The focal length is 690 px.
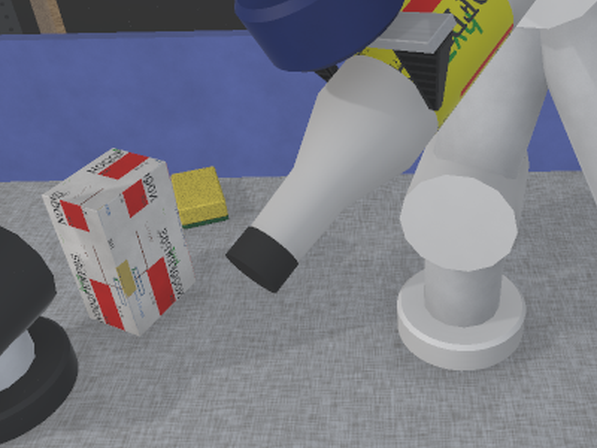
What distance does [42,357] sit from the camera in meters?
0.670

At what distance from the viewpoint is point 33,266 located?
2.084ft

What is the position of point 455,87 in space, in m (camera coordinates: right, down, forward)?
(0.080, -0.069, 0.343)

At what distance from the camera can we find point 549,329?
668 millimetres

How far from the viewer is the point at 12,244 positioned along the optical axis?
630 millimetres

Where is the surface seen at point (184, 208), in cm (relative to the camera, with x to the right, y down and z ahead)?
(-13.2, -1.9, 85.4)

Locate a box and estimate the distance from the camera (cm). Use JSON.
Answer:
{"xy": [123, 238], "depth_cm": 67.1}

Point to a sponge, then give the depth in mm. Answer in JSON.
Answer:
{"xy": [199, 197], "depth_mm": 869}

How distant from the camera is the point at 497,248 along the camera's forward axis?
0.550m

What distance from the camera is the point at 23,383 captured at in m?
0.647

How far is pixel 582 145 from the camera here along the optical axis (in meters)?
0.487

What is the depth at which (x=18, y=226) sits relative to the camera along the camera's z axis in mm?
911
